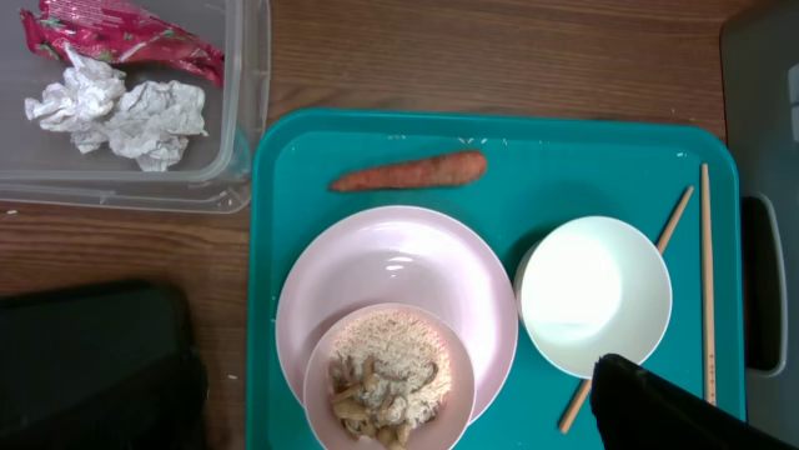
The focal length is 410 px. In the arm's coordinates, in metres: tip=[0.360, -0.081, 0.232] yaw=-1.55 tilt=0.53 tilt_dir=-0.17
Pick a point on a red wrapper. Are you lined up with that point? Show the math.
Red wrapper: at (112, 31)
Going straight down, the gripper lands at: (366, 287)
Gap right in the image ≈ -0.182 m
Gap up in the image ≈ 0.181 m
Image right, in the arm's axes = (cos(yaw), sin(yaw)) = (cos(-1.55), sin(-1.55)) = (0.021, -1.000)
Image up, in the arm's axes = (-sin(yaw), cos(yaw)) = (1.000, 0.021)
Move = gap right * image right + gap up * image up = -0.182 * (0.021, -1.000) + 0.181 * (1.000, 0.021) = (0.177, 0.186) m
Goal = tip + move = (0.360, -0.081) + (0.177, 0.186) = (0.537, 0.105) m
Length of the move = sqrt(0.177^2 + 0.186^2) = 0.257 m
Lined up (within 0.02 m)? 0.257 >= 0.02, so no
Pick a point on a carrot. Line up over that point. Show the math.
Carrot: at (453, 169)
Going straight down, the gripper lands at: (366, 287)
Gap right in the image ≈ 0.064 m
Gap up in the image ≈ 0.092 m
Image right, in the arm's axes = (cos(yaw), sin(yaw)) = (cos(-1.55), sin(-1.55)) = (0.021, -1.000)
Image up, in the arm's axes = (-sin(yaw), cos(yaw)) = (1.000, 0.021)
Move = gap right * image right + gap up * image up = 0.064 * (0.021, -1.000) + 0.092 * (1.000, 0.021) = (0.093, -0.062) m
Goal = tip + move = (0.360, -0.081) + (0.093, -0.062) = (0.453, -0.143) m
Length of the move = sqrt(0.093^2 + (-0.062)^2) = 0.112 m
Already lined up (within 0.02 m)? 0.112 >= 0.02, so no
